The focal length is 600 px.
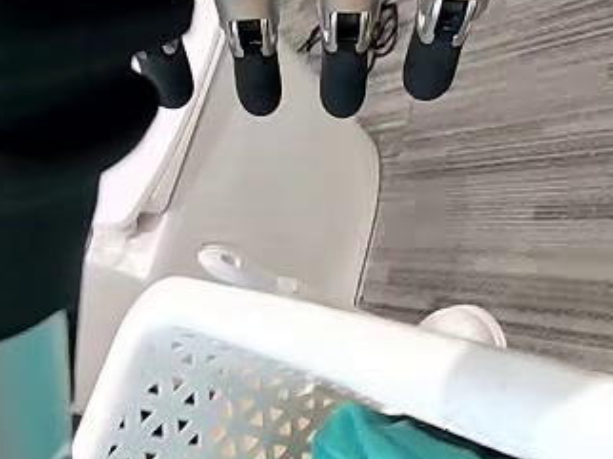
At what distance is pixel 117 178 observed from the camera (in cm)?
77.1

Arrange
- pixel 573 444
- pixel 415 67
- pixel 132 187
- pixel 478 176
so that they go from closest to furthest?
pixel 573 444, pixel 415 67, pixel 132 187, pixel 478 176

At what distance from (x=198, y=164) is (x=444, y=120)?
1.478ft

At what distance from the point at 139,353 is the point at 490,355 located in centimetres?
12.6

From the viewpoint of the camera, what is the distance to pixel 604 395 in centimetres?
10.3

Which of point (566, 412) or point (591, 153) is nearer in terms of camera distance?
point (566, 412)

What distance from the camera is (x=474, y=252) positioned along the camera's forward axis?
2.701ft

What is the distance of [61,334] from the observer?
0.205 ft

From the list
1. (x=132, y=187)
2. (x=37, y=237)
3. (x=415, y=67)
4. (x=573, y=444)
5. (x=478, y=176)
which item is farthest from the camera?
(x=478, y=176)

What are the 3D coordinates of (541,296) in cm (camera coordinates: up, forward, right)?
(-8.1, 72.8, 28.2)

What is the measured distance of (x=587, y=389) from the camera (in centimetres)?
10.6

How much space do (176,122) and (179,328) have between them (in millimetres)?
542

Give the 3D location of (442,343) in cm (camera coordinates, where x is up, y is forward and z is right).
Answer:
(-2.9, 15.1, 3.4)

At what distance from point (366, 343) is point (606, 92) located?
74.0cm

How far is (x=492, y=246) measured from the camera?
31.78 inches

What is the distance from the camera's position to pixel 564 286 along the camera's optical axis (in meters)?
0.713

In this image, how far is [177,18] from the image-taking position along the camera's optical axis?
0.062 metres

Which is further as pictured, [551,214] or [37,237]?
[551,214]

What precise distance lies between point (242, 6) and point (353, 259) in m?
0.696

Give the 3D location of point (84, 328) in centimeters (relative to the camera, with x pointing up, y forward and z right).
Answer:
(-9.8, 58.8, -22.0)

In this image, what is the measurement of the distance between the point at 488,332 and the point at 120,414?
0.591 metres

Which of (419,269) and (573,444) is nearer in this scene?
(573,444)

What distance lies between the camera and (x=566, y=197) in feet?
2.465
